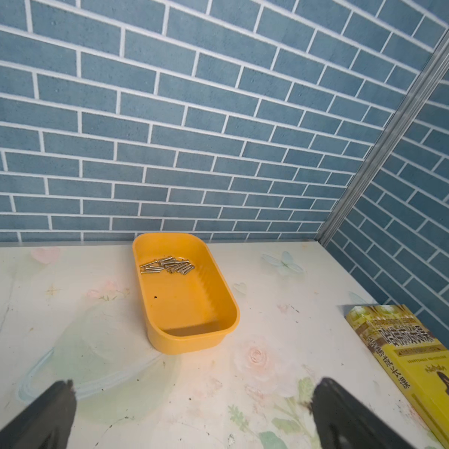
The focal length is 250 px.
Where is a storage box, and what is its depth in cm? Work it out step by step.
Position in the image: (191, 311)
Endpoints: (177, 232), (198, 350)
Apparent size = sqrt((198 - 177)^2 + (350 - 232)^2) = 120 px
Real size ≈ 23.6 cm
Distance = focal length * real size / apparent size = 250 * 23.6 / 120 = 49.2 cm
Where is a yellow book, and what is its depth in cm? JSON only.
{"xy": [424, 369], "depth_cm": 49.0}
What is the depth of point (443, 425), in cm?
42.1
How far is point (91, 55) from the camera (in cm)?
38.0
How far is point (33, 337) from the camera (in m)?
0.384
